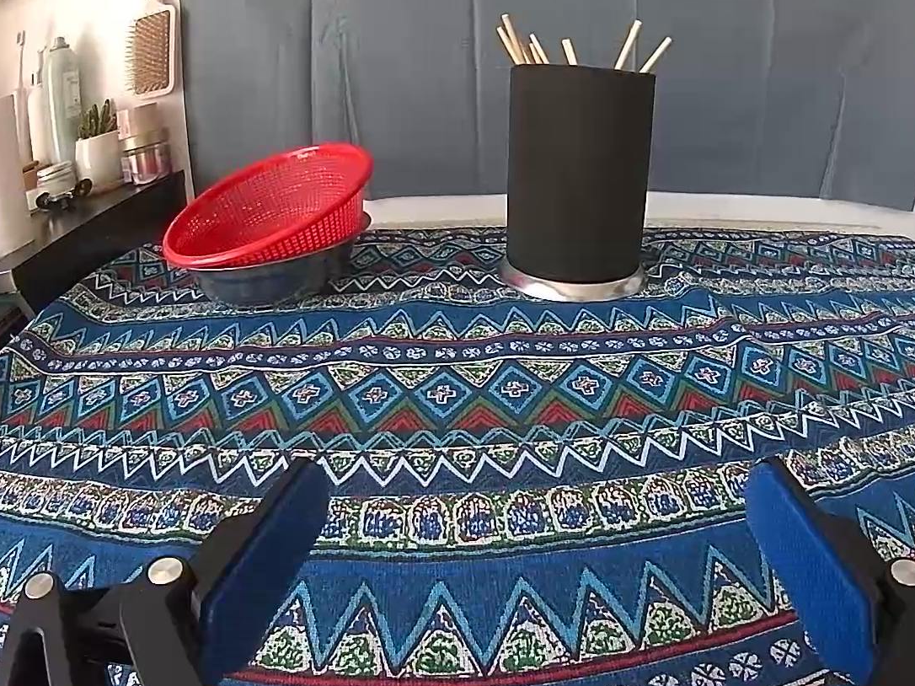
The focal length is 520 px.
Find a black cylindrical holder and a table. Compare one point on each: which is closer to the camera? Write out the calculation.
Black cylindrical holder: at (580, 181), depth ~ 34.5 cm
Table: at (537, 358), depth ~ 29.6 cm
Compare the depths: 29.6 < 34.5
Closer: table
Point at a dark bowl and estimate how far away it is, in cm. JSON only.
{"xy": [275, 278], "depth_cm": 32.1}
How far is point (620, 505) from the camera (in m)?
0.192
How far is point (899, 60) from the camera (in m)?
0.632
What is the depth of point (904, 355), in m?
0.305
